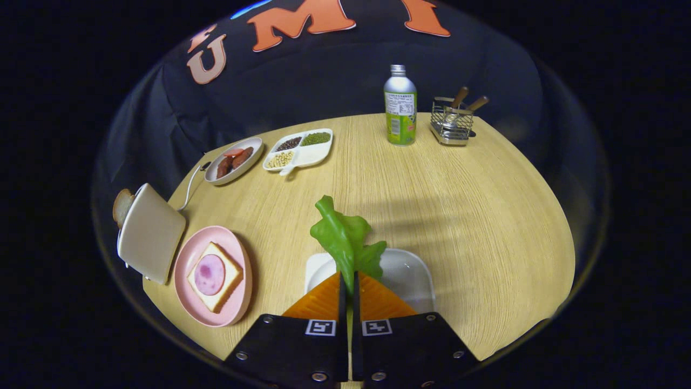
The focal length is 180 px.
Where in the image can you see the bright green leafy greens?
[344, 237]

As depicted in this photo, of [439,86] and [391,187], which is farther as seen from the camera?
[439,86]

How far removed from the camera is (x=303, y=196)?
28.7cm

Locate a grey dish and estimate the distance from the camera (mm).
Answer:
(252, 156), 371 mm

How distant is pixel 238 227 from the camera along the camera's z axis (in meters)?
0.265

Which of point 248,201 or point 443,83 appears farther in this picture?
point 443,83

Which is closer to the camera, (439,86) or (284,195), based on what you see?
(284,195)

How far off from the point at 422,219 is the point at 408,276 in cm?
9.1

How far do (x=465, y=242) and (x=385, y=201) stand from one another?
0.131m

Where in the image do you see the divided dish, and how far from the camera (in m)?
(311, 156), 0.337 m

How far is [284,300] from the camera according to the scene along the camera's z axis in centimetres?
17.4

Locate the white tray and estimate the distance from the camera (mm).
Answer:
(411, 275), 167 mm

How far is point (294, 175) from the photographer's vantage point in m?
0.330

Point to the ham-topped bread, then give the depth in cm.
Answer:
[215, 275], 17.7 cm

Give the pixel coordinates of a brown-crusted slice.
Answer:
(122, 206)

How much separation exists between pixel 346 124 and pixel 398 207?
1.064 feet

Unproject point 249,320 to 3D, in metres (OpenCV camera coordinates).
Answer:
(-0.132, 0.179, 0.153)

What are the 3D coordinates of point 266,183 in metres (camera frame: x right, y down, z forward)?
(-0.169, -0.042, 0.332)

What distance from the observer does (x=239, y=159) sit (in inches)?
16.00

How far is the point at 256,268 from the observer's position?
209mm

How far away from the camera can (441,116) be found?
28.2 centimetres

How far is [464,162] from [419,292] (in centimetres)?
26.7

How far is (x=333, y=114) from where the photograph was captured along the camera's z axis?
57.2 centimetres
